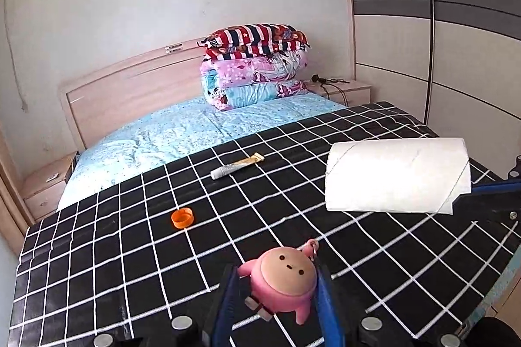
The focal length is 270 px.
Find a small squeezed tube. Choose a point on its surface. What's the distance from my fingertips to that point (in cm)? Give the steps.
Where the fingertips would meet: pixel (275, 277), depth ≈ 13.1 cm
Small squeezed tube: pixel (237, 167), depth ≈ 42.9 cm
Ahead = object depth - fingertip depth = 42.9 - 13.1 = 29.8 cm
Right of the fingertips ≈ -6.2 cm
Down from the fingertips ≈ -10.1 cm
Distance = √(ahead² + right² + down²) = √(29.8² + (-6.2)² + (-10.1)²) = 32.1 cm
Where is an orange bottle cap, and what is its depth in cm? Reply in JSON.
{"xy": [182, 218], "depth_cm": 34.9}
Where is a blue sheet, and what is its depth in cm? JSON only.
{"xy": [164, 135], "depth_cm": 133.7}
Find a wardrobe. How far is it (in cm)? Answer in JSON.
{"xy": [443, 18], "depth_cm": 119.2}
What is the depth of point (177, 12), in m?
1.37
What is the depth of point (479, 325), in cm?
42.5
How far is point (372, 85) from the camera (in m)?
2.11
